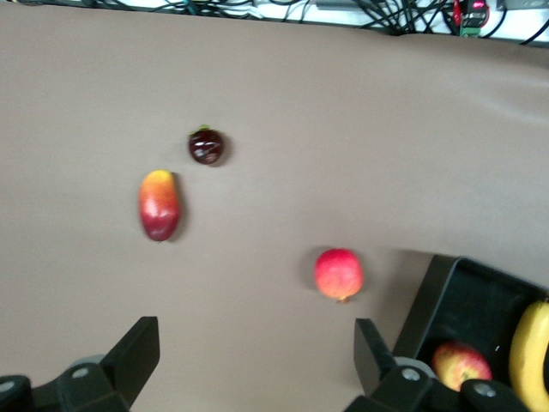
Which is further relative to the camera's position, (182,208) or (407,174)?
(182,208)

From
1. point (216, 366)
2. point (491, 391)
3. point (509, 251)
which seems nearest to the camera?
point (491, 391)

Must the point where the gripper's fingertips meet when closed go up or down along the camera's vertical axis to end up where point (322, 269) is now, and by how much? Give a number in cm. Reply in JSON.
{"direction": "down", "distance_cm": 3.0}

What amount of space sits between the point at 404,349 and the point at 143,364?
478 mm

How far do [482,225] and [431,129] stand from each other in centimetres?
17.8

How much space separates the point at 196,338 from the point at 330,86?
1.645 feet

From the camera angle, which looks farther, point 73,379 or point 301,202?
point 301,202

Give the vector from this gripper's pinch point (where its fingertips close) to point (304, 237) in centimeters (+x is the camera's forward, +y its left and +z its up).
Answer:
(40.7, -5.6, 1.5)

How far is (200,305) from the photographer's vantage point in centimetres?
59.5

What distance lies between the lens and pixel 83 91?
61.2cm

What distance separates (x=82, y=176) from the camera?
2.020 ft

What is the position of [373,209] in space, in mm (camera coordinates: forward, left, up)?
(557, -161, 0)

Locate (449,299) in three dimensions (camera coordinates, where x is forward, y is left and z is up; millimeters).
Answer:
(545, -285, -149)

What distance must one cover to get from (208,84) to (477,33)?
452 millimetres

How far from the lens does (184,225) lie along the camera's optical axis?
0.596 metres

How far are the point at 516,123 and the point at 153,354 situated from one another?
617 mm

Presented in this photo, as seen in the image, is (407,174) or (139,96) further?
(139,96)

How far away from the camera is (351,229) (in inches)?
22.12

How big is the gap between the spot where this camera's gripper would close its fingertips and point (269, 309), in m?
0.431

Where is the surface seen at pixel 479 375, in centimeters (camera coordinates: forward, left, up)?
(48.0, -29.5, -24.2)

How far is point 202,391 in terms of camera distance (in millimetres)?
598

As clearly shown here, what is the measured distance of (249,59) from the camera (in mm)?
576

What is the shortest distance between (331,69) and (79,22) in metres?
0.475

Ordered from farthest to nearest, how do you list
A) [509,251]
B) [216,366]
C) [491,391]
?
1. [216,366]
2. [509,251]
3. [491,391]

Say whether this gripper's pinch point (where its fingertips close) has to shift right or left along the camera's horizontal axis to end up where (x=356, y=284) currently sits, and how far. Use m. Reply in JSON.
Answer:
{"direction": "right", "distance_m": 0.129}

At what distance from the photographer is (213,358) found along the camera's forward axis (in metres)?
0.594

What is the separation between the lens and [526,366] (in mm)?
510
